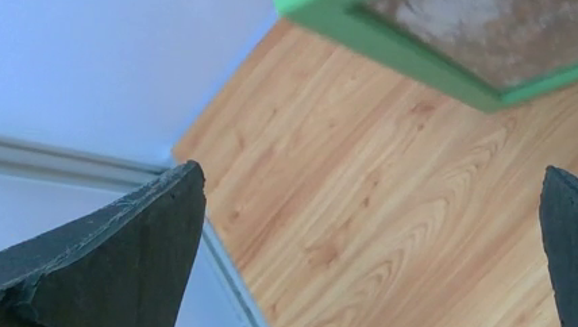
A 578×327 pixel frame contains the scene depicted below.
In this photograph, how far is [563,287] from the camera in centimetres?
12.6

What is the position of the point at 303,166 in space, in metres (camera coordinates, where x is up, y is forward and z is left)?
(-0.003, 0.671, -0.018)

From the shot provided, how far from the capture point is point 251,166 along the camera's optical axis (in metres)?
0.720

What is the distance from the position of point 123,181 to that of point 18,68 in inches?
8.35

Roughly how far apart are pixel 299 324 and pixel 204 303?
130mm

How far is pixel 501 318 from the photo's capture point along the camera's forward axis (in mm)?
504

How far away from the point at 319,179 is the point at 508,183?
0.215 meters

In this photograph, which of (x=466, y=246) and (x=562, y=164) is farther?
(x=466, y=246)

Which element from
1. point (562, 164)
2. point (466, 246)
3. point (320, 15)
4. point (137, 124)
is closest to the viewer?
point (320, 15)

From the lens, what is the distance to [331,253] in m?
0.627

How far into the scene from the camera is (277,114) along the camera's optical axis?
0.709m

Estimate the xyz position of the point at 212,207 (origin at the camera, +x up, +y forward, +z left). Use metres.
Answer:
(-0.052, 0.748, 0.090)

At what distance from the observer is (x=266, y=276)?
2.218 feet

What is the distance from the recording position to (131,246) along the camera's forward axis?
0.110 meters

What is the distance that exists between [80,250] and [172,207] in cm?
3.6

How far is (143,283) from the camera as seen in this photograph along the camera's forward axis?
0.117 metres

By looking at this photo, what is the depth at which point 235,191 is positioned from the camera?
72.9 cm

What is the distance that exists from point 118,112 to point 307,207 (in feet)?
0.857

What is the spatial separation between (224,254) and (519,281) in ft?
1.168

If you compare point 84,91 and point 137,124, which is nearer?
point 84,91

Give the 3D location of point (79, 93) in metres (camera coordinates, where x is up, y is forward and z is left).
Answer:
(0.080, 0.688, 0.232)

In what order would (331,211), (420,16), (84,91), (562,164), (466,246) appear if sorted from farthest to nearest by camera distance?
(84,91), (331,211), (466,246), (562,164), (420,16)

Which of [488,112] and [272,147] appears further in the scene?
[272,147]
